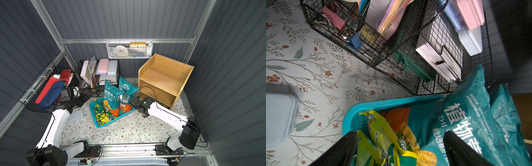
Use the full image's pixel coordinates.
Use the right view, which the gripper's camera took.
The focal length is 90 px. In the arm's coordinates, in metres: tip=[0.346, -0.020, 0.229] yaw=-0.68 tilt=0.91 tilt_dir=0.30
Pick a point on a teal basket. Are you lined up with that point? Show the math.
Teal basket: pixel (395, 100)
Where the gripper would land if lowered straight down: (354, 117)
Error right in the picture ≈ 0.069 m
Error up in the picture ≈ 0.042 m
Picture right, in the arm's axes = (cos(yaw), sin(yaw)) = (cos(-0.68), sin(-0.68)) = (0.778, -0.629)
Picture up, in the arm's axes = (-sin(yaw), cos(yaw)) = (0.629, 0.778)
Move = error right · picture right + error up · picture up = 0.069 · (0.778, -0.629) + 0.042 · (0.629, 0.778) = (0.080, -0.011) m
Target = tip + move = (0.346, -0.020) + (0.080, -0.011) = (0.426, -0.031) m
Distance to move = √(0.080² + (-0.011)²) = 0.081 m
Lined up (within 0.02 m)? 0.081 ≥ 0.02, so no
